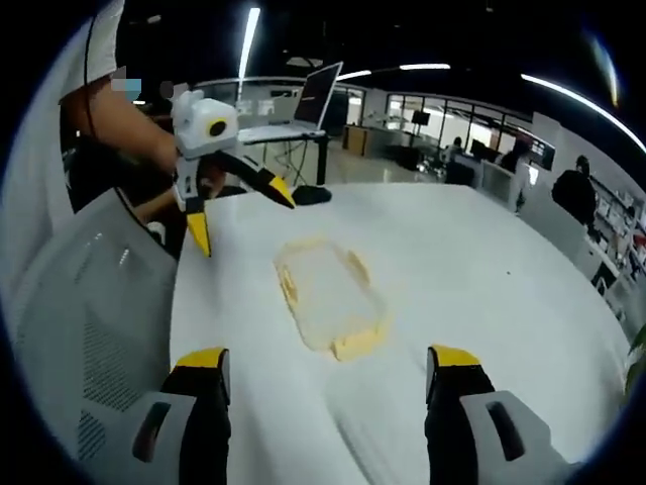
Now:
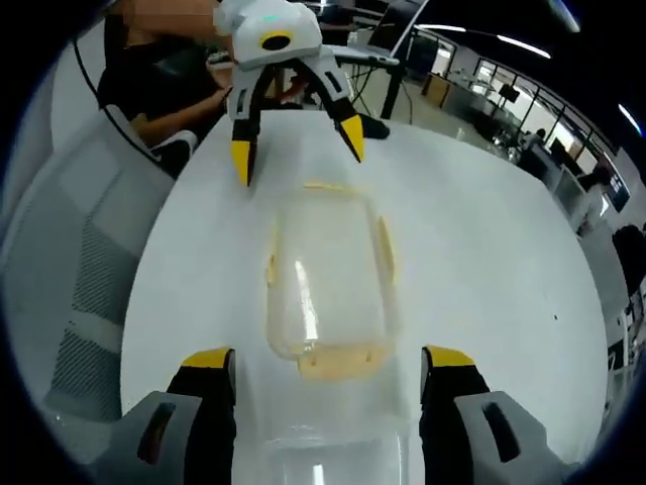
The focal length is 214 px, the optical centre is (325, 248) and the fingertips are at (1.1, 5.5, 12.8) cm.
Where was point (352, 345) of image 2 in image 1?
[362, 329]
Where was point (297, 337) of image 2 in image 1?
[324, 337]
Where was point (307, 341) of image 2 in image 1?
[332, 338]
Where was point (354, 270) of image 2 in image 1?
[343, 287]
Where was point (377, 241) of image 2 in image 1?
[350, 266]
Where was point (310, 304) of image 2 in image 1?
[323, 315]
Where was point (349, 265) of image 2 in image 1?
[338, 286]
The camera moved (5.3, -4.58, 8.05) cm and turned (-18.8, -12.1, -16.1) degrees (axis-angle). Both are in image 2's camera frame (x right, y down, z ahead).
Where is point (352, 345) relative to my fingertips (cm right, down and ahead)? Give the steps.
In image 1: (362, 329)
Lens distortion: small
Corrected for the turn = (362, 329) rotated by (18.8, 12.1, 16.1) degrees = (392, 271)
Disparity in y = 271 - 345 = -74 px
Pixels from centre = 271 - 248 = 23 px
Depth = (focal length * move down - pixels from centre * move ahead) / disparity = (214 * (-4.58) - 23 * 8.05) / (-74) = (-980.12 - 185.15) / (-74) = -1165.27 / (-74) = 15.7 cm
Right of the camera: about 2.1 cm
Down from the camera: about 7.8 cm
From the fingertips = (right, down, depth) - fingertips = (2.1, 7.8, 15.7) - (1.1, 5.5, 12.8) = (1.0, 2.3, 2.9) cm
Would the fingertips close on that exact spot? no
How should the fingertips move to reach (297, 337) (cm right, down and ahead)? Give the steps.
In image 1: (324, 337)
Lens distortion: small
Corrected for the turn = (324, 337) rotated by (18.8, 12.1, 16.1) degrees = (354, 266)
Disparity in y = 266 - 337 = -71 px
Pixels from centre = 266 - 248 = 18 px
Depth = (focal length * move down - pixels from centre * move ahead) / disparity = (214 * (-4.58) - 18 * 8.05) / (-71) = (-980.12 - 144.9) / (-71) = -1125.02 / (-71) = 15.8 cm
Right of the camera: about -2.3 cm
Down from the camera: about 7.1 cm
From the fingertips = (right, down, depth) - fingertips = (-2.3, 7.1, 15.8) - (1.1, 5.5, 12.8) = (-3.4, 1.6, 3.0) cm
Would the fingertips close on that exact spot? no
